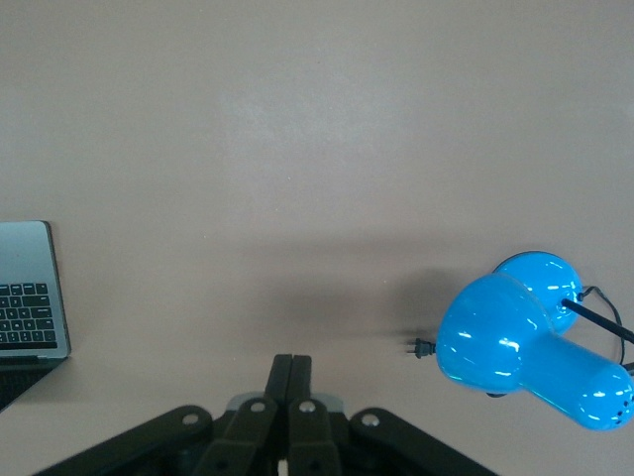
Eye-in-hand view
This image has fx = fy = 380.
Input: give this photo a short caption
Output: gripper facing a nearly empty beige surface
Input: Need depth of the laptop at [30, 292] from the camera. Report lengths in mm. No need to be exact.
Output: 561
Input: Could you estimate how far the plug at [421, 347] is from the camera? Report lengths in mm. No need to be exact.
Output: 559
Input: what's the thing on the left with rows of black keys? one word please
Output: laptop
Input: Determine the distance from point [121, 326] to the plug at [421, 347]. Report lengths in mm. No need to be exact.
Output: 451
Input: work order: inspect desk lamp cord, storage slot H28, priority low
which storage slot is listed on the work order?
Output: the storage slot listed is H28.
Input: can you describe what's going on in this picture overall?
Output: a mostly bare beige surface is seen from above, with part of a silver laptop at the left edge and a shiny blue desk lamp lying at the right. a black gripper pokes in from the bottom, and it isn't holding anything visible.
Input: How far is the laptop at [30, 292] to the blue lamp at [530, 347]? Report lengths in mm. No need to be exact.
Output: 651
